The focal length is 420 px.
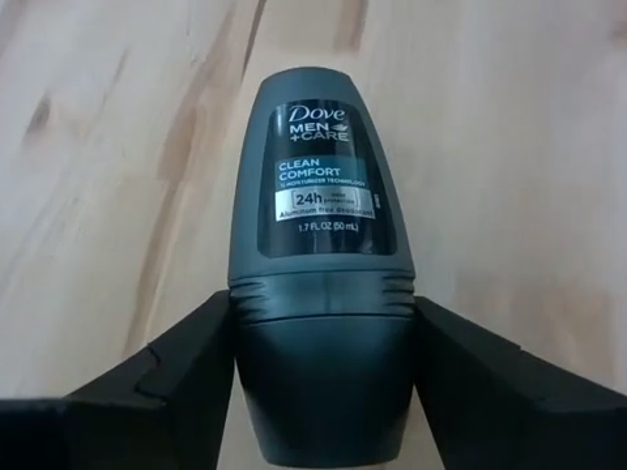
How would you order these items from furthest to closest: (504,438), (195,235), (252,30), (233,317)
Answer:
(252,30) > (195,235) > (233,317) > (504,438)

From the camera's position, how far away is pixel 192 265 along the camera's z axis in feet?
0.461

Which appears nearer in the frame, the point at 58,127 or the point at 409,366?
the point at 409,366

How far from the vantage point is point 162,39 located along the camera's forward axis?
177 millimetres

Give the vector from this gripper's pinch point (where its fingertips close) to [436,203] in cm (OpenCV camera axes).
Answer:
(3.8, -3.0, 3.2)

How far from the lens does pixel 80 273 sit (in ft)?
0.468

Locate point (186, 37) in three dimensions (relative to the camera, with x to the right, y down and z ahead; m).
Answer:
(-0.054, -0.084, 0.176)

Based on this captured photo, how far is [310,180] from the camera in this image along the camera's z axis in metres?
0.096

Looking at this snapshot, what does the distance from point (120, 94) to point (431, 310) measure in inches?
5.83

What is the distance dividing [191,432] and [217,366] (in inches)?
0.61

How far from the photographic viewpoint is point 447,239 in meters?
0.137

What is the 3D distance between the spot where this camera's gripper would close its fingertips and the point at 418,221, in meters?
0.050

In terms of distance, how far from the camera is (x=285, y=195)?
0.095m

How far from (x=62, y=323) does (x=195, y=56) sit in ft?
0.380

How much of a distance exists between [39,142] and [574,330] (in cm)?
20.0

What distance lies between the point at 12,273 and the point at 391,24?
0.172 meters

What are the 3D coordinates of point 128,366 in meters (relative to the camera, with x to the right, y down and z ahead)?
(-0.030, 0.021, 0.066)

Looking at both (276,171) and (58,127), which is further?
(58,127)

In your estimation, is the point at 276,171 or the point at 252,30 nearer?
the point at 276,171

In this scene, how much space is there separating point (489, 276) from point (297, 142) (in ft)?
0.242

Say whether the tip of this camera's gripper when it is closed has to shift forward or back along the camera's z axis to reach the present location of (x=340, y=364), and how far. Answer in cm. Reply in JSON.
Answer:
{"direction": "back", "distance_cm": 2.4}

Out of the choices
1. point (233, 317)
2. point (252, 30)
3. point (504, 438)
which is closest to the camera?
point (504, 438)

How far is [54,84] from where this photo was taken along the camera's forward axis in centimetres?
17.4

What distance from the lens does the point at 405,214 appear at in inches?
5.55

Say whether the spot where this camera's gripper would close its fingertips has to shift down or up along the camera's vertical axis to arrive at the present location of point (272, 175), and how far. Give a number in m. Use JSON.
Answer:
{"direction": "up", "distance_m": 0.034}

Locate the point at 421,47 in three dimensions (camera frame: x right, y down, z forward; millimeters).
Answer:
(41, -71, 164)

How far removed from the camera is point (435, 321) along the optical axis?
0.091 m
